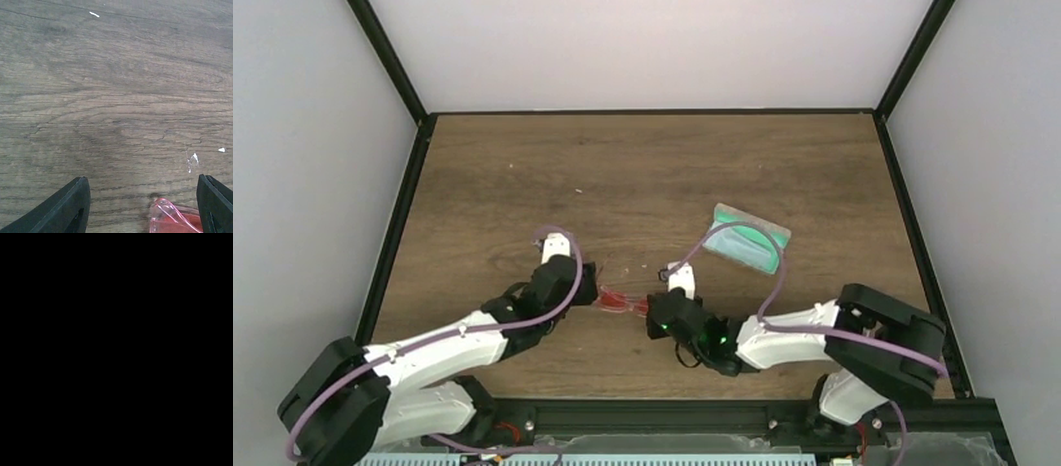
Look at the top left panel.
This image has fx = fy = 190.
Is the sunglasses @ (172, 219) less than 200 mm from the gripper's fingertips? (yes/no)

Yes

